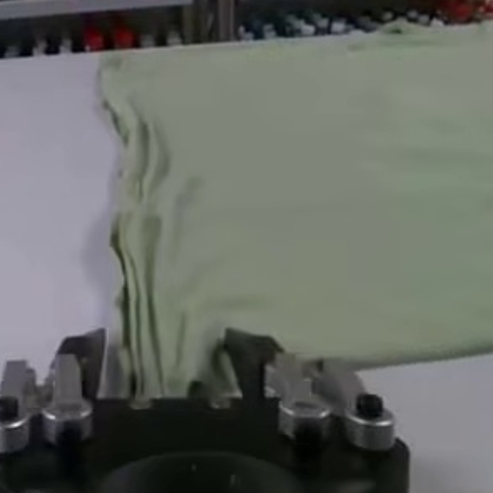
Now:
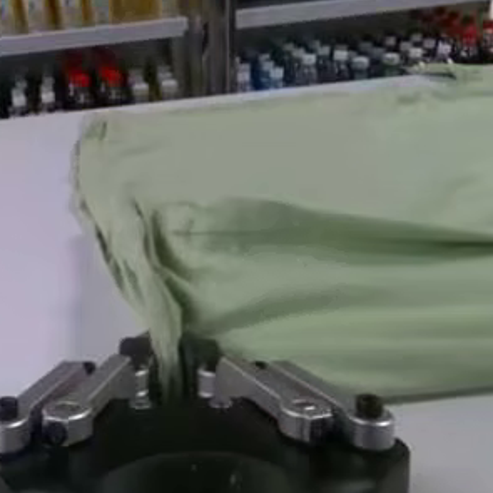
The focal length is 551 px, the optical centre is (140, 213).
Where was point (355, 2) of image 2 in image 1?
out of view
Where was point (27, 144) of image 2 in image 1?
[50, 75]
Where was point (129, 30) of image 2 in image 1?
out of view
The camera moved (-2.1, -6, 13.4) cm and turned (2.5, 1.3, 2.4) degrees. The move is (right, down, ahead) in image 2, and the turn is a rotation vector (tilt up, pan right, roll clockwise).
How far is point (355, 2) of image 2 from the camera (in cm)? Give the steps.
Same point in image 1: out of view, so can't triangulate
Depth ≈ 126.8 cm
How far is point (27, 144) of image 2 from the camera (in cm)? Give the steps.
Same point in image 1: (50, 75)
Lens distortion: small
Corrected for the turn = (50, 75) rotated by (-2.5, -1.3, -2.4) degrees = (33, 104)
Shift in y = 104 - 144 = -40 px
Pixels from centre = 104 - 213 = -109 px
Depth = (focal length · move down - pixels from centre · move ahead) / shift = (551 · (-6) - (-109) · 13.4) / (-40) = (-3306 - (-1460.6)) / (-40) = -1845.4 / (-40) = 46.1 cm
